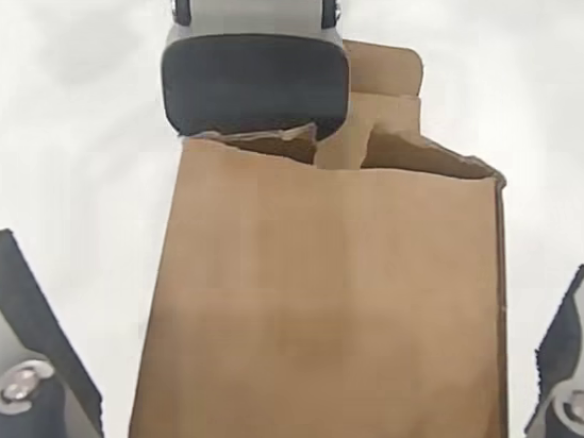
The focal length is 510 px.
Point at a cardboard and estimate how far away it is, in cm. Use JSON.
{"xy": [326, 336], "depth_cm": 10.7}
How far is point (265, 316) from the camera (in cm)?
11.0
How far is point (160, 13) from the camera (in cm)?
24.7
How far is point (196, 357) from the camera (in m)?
0.11
